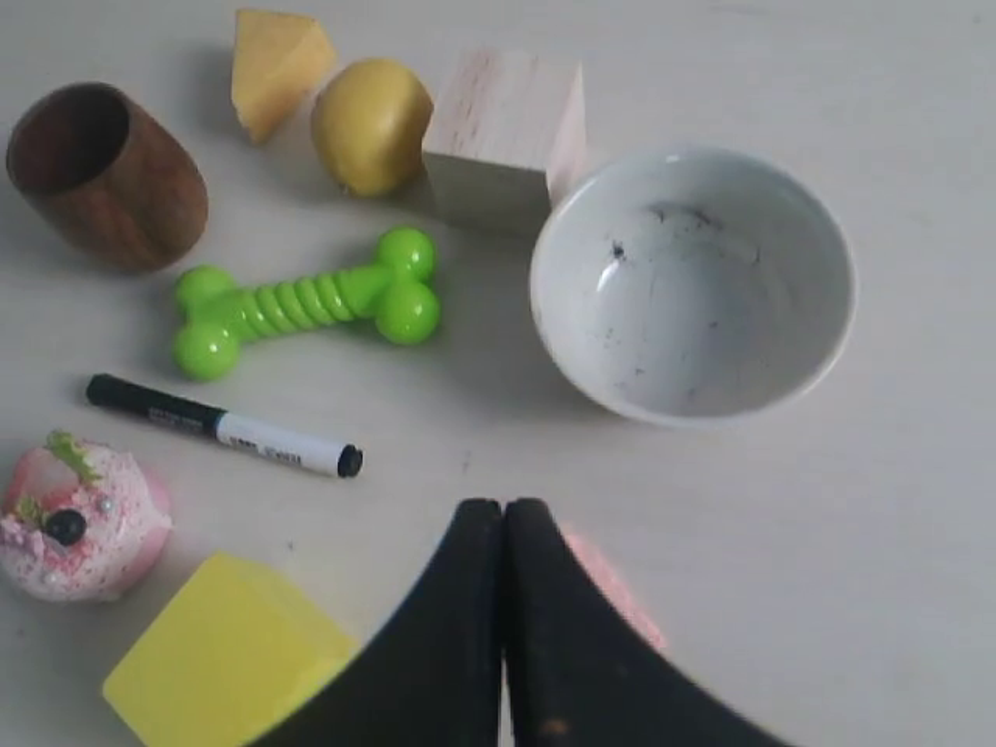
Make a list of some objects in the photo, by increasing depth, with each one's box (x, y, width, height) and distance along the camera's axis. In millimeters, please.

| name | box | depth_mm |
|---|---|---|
| yellow cheese wedge | [103, 554, 253, 193] | 273 |
| pink toy cake | [0, 431, 173, 171] | 323 |
| white wooden block | [423, 48, 164, 189] | 346 |
| white bowl | [531, 148, 325, 278] | 359 |
| green bone toy | [173, 227, 267, 154] | 374 |
| yellow ball | [311, 58, 122, 138] | 378 |
| brown wooden cup | [6, 82, 203, 190] | 405 |
| yellow cheese wedge | [232, 9, 104, 136] | 432 |

